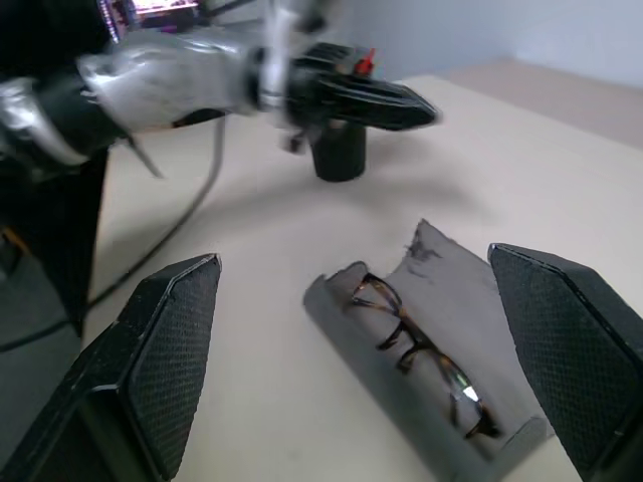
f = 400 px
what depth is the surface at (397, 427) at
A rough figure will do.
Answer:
Around 216 mm.
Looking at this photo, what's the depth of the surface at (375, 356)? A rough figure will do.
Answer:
Around 254 mm.
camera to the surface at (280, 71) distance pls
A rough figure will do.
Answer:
Around 290 mm.
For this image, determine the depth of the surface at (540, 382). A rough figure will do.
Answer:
Around 79 mm.
